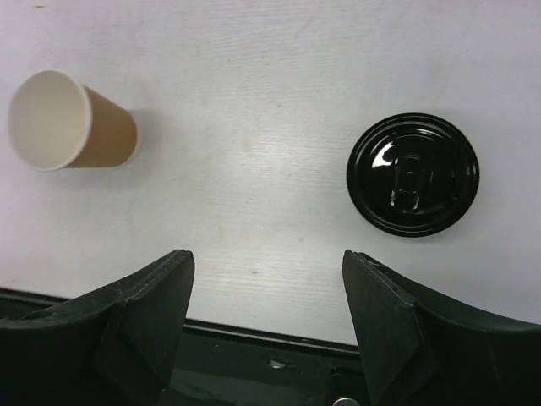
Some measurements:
With respect to the gripper, is the loose black lid located on the left or on the right?

right

Determine if the end effector, advanced 25 cm along its pointing direction, would still be short of the loose black lid.

No

